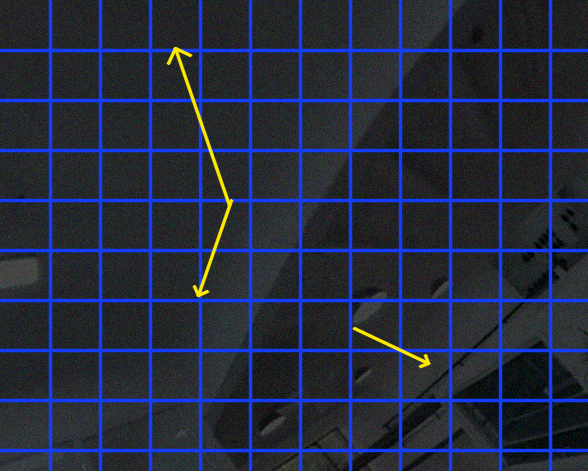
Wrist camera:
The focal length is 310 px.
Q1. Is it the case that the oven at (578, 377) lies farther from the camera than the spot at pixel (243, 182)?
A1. nope

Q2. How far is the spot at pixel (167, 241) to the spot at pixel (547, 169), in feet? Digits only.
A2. 19.0

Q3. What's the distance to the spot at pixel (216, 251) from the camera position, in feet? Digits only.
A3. 7.8

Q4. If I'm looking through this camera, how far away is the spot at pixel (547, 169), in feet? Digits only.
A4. 14.8

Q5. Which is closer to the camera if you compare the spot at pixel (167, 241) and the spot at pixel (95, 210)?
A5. spot at pixel (95, 210)

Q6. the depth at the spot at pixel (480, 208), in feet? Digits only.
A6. 17.6

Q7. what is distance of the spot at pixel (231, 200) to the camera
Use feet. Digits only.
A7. 7.5

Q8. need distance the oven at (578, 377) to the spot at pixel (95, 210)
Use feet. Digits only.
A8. 9.9

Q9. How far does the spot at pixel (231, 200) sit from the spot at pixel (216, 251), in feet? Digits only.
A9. 1.3

